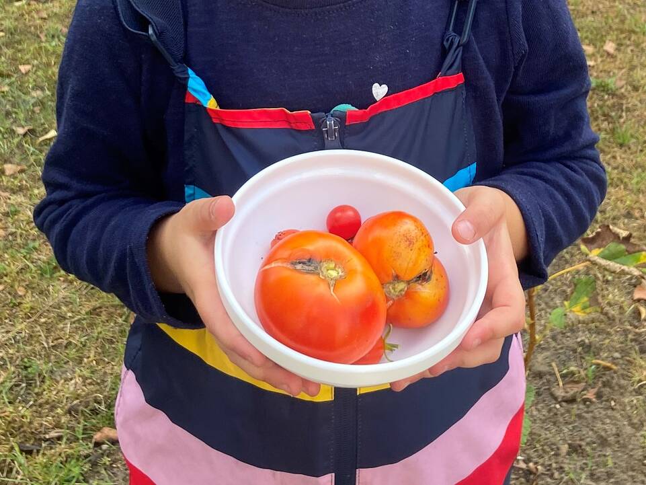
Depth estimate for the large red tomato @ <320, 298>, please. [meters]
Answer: Roughly 0.555m from the viewpoint.
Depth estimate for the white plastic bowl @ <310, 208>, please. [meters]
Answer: Roughly 0.648m from the viewpoint.
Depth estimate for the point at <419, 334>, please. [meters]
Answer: Roughly 0.612m from the viewpoint.
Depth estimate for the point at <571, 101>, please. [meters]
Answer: Roughly 0.723m from the viewpoint.
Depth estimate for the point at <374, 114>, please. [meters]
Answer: Roughly 0.675m from the viewpoint.
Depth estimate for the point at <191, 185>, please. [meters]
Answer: Roughly 0.694m from the viewpoint.
